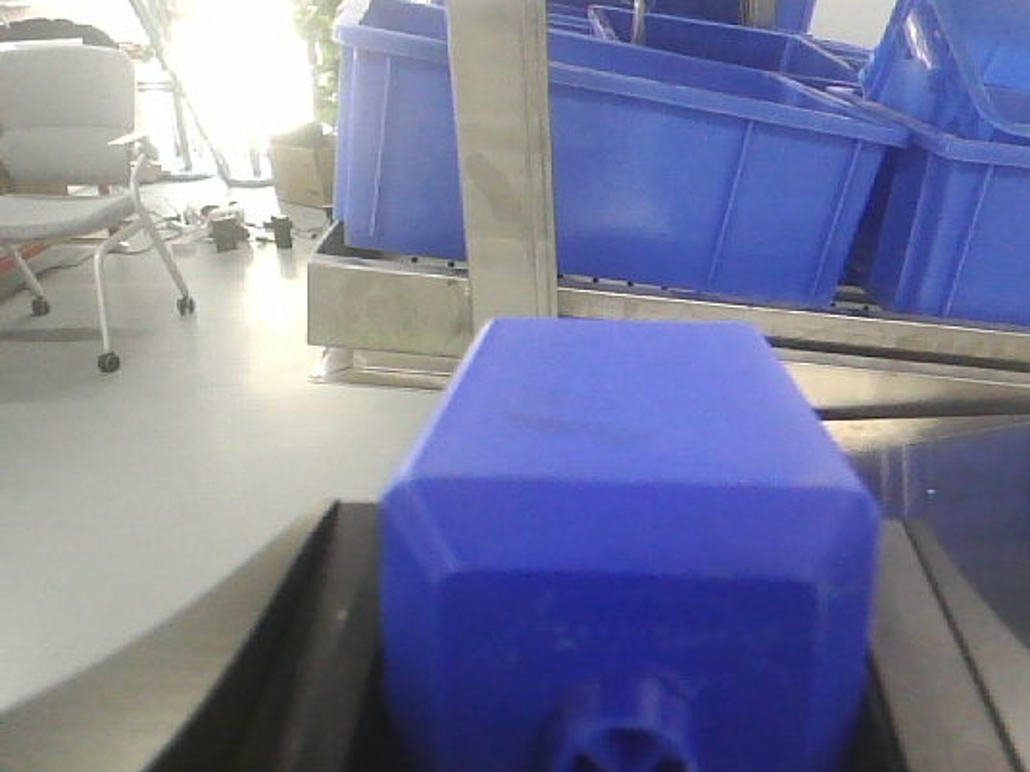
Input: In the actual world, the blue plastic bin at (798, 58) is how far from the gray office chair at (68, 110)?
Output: 244.9 centimeters
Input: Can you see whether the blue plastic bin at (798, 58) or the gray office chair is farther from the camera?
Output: the gray office chair
